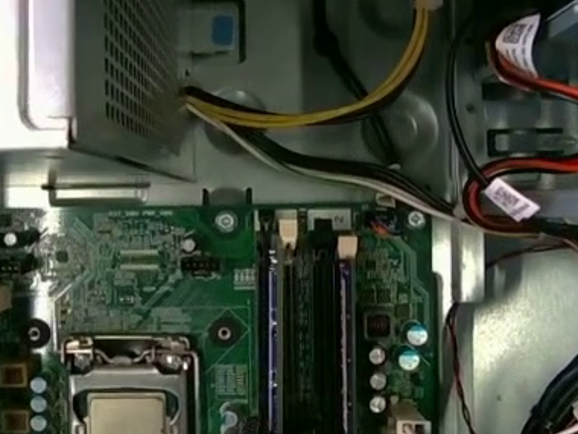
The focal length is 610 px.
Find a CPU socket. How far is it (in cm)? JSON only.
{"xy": [136, 381], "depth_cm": 23.0}
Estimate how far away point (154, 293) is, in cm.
23.5
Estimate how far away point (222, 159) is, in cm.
24.4
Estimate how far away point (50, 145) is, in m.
0.09
